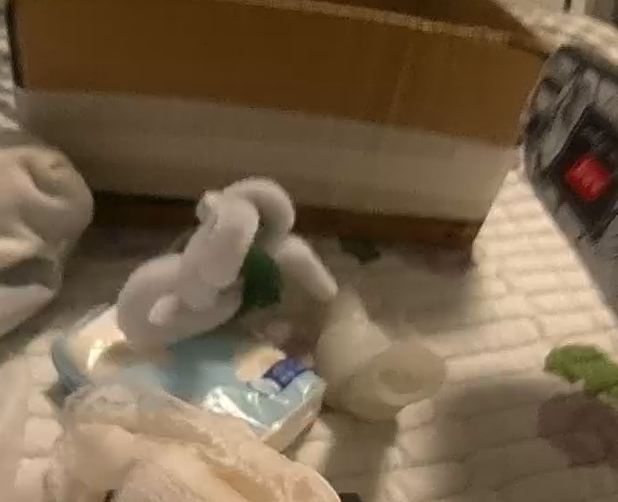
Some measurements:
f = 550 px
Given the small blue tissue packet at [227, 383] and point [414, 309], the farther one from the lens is point [414, 309].
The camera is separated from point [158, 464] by 10.0 centimetres.
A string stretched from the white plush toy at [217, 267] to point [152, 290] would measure 2.3 centimetres.
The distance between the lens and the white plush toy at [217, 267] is 14.4 centimetres.
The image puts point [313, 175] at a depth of 22.8 centimetres.
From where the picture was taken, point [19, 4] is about 16.6 centimetres away.
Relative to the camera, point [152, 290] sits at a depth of 15.3 centimetres.
